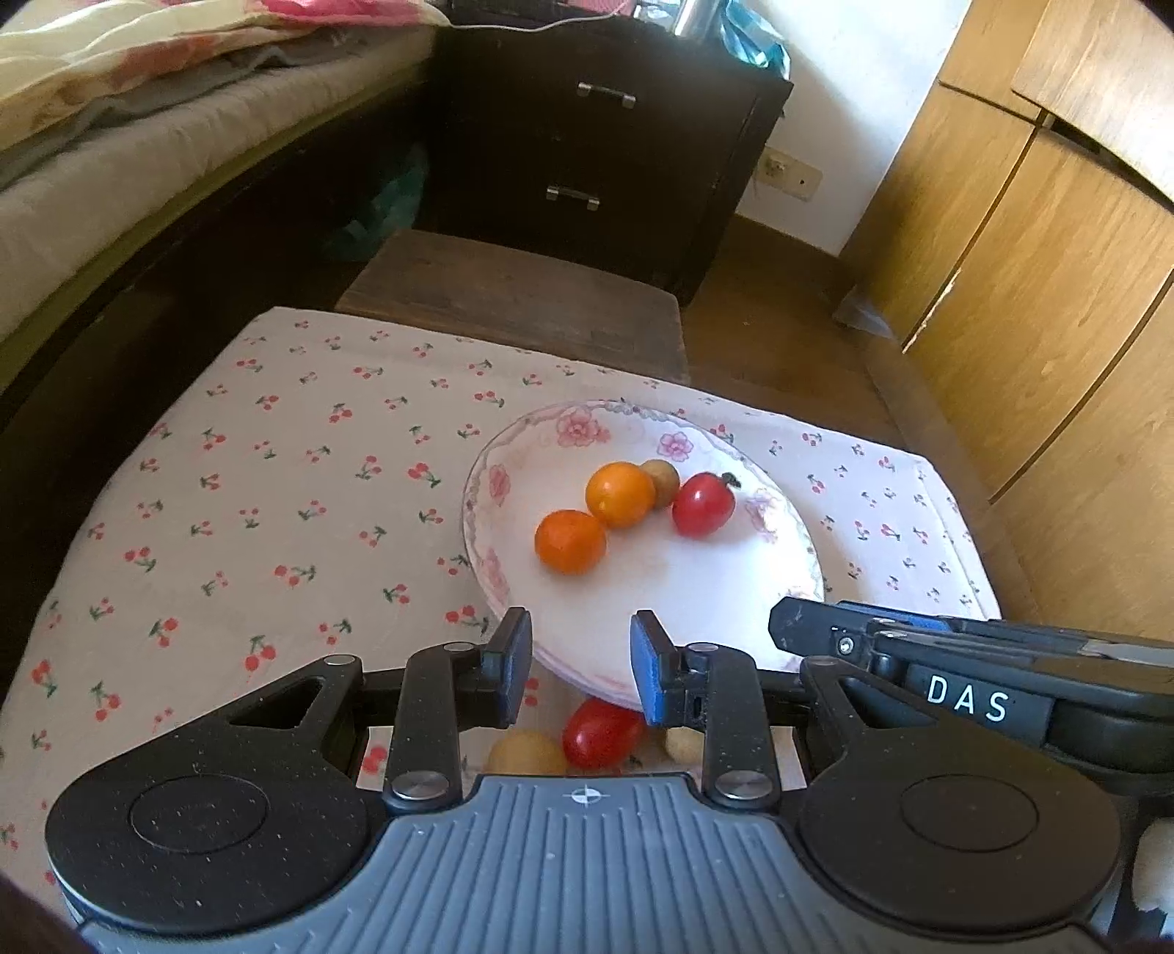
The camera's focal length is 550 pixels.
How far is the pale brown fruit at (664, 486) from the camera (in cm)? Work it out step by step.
Physical size: about 2.6 cm
Edges: (655, 459), (670, 503)
Size in the image = sqrt((670 - 655)^2 + (503 - 459)^2) = 46 px
Distance = focal length * physical size / size in the image = 550 * 2.6 / 46 = 31.1 cm
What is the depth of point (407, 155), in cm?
71.7
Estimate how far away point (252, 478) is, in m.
0.247
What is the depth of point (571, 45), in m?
0.638
